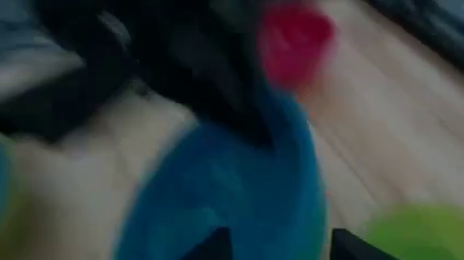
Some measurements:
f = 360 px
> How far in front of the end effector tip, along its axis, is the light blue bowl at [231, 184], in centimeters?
11.0
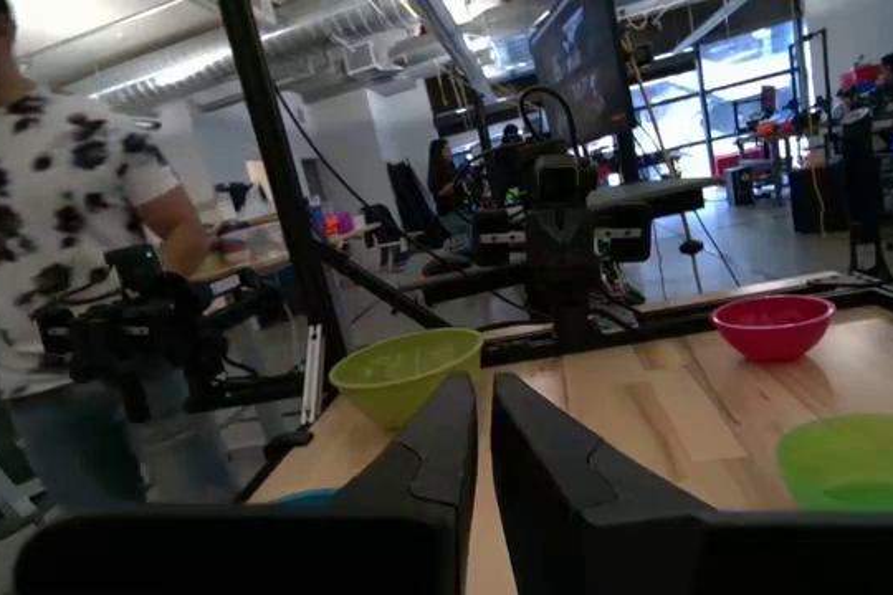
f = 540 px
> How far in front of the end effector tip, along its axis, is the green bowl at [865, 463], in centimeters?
20.9
